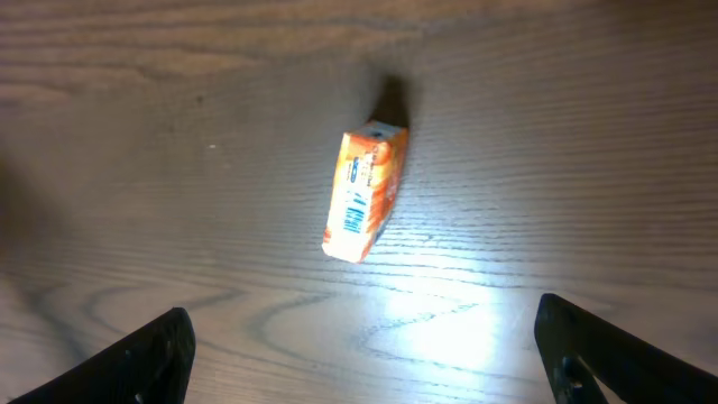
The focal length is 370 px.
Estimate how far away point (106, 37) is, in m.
0.267
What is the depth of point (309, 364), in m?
0.323
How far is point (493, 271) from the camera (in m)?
0.245
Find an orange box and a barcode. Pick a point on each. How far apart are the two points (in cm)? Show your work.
Orange box: at (373, 152), depth ~ 18.6 cm
Barcode: at (357, 203), depth ~ 19.7 cm
Difference in the image plane ~ 2.8 cm
Depth difference = 19.7 - 18.6 = 1.1 cm
Distance = sqrt(difference in the image plane**2 + depth difference**2) = sqrt(2.8**2 + 1.1**2) = 3.0 cm
